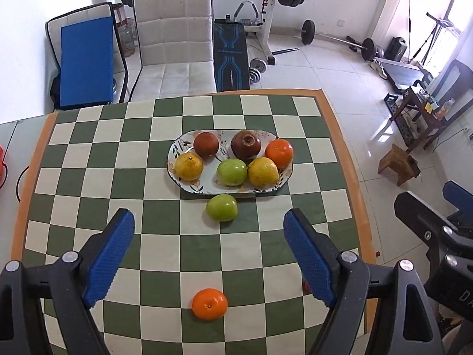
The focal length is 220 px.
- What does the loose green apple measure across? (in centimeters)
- About 5.9 cm
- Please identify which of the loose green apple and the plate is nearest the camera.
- The loose green apple
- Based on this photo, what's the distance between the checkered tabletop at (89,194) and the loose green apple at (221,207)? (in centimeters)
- About 30.1 cm
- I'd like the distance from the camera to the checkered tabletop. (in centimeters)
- About 45.6 cm
